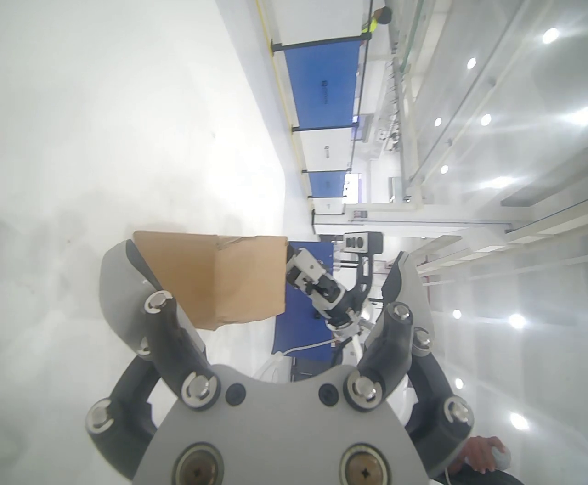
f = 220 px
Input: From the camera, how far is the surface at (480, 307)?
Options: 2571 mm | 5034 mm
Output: 5034 mm
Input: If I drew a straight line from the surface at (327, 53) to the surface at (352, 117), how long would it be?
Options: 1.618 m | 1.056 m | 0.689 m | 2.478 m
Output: 1.056 m
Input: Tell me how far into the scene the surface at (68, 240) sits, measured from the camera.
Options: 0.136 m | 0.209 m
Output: 0.136 m
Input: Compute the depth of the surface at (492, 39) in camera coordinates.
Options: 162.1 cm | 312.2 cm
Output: 312.2 cm
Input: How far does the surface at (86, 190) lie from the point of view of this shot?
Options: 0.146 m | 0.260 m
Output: 0.146 m
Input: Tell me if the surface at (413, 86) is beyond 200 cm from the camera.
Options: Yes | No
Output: Yes
